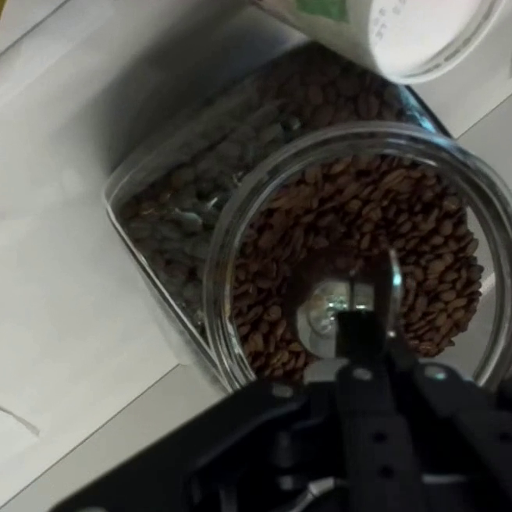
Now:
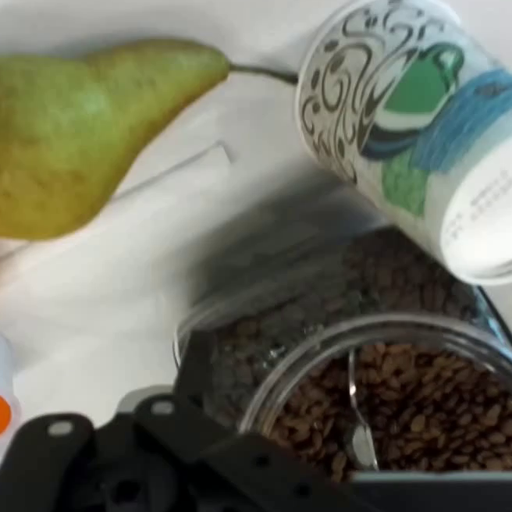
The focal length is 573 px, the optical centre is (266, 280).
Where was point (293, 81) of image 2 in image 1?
out of view
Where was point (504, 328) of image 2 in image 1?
[437, 123]
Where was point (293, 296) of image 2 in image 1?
[221, 137]
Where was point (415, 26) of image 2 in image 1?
out of view
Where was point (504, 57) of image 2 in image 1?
out of view
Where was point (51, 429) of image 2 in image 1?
on the gripper
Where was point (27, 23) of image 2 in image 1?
out of view
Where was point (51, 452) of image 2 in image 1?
on the gripper
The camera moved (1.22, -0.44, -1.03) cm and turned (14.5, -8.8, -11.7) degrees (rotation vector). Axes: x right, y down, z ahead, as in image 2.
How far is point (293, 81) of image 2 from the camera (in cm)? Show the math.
Match in image 1: out of view, so can't triangulate
Depth ≈ 25.6 cm
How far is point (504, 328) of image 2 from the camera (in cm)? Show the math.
Match in image 1: (437, 123)
Lens distortion: small
With the camera's turn undone = (437, 123) rotated by (-14.5, 8.8, 11.7) degrees = (546, 314)
Disparity in x = 546 - 504 = 42 px
Pixels from centre = 546 - 266 = 280 px
Depth = (focal length * move right - pixels from centre * move ahead) / disparity = (573 * 1.22 - 280 * (-1.03)) / 42 = (699.06 - (-288.4)) / 42 = 987.46 / 42 = 23.5 cm
